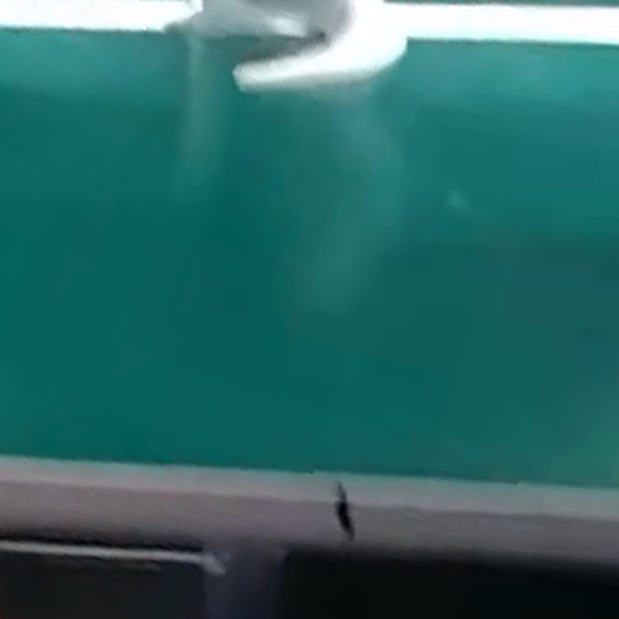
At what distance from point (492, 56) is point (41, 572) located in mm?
726

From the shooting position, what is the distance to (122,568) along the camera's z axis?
106.7 cm

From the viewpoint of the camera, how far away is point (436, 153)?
1.630 ft

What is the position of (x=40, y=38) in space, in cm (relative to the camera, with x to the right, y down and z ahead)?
(-13.2, -13.3, 56.5)

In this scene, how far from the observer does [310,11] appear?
0.573 metres

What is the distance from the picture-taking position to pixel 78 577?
1080 millimetres

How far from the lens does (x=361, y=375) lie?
561 millimetres

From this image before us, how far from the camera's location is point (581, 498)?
0.929 feet

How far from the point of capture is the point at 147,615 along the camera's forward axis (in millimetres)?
1083

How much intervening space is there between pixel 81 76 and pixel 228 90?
0.079 m

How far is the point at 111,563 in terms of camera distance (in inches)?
42.02

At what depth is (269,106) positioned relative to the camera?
510 mm

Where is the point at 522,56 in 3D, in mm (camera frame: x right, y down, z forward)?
(97, -116, 551)

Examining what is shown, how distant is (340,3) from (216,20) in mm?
68

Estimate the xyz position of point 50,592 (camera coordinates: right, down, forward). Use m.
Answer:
(-0.246, 0.270, 1.087)
